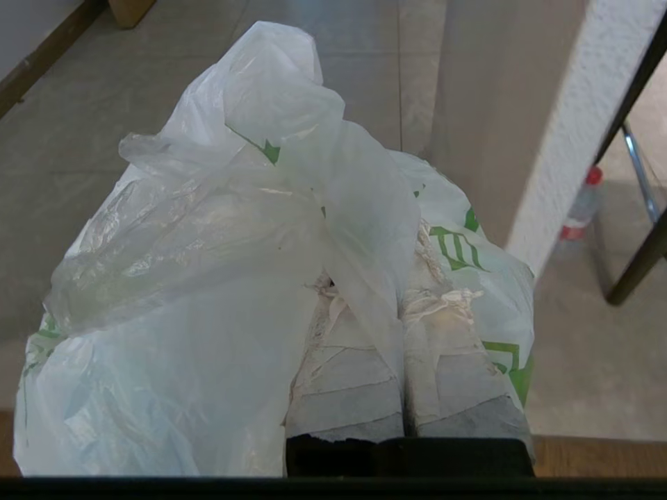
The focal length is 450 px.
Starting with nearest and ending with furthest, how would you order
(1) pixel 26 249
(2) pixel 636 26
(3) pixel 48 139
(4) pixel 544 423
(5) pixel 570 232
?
(2) pixel 636 26
(4) pixel 544 423
(5) pixel 570 232
(1) pixel 26 249
(3) pixel 48 139

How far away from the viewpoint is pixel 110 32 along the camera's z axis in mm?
1720

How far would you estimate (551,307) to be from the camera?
86.1 cm

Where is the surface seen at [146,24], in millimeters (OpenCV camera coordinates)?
(-727, -873, 1741)

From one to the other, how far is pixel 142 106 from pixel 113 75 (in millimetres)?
252

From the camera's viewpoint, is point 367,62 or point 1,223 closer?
point 1,223

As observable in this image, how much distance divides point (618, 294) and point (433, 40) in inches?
42.97

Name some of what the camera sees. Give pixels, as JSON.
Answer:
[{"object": "trash bag", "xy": [210, 264]}, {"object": "red-capped bottle", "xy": [581, 204]}]

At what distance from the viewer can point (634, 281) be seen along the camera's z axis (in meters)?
0.786

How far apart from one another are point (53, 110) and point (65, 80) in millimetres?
184

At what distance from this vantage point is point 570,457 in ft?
2.251

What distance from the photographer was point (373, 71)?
1424mm

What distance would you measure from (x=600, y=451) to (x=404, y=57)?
1.246 metres

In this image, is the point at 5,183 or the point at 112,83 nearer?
the point at 5,183

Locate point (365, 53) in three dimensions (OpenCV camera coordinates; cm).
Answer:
(10.4, -66.0, 150.8)

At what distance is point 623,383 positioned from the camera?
2.479ft

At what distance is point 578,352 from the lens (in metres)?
0.797

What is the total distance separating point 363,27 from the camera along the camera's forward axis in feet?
5.348
